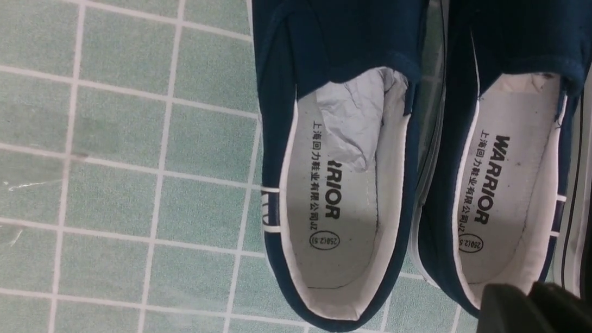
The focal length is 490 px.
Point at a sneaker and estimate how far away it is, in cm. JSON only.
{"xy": [337, 57], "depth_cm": 20.4}
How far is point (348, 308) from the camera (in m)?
0.222
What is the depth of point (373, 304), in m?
0.227
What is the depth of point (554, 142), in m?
0.250
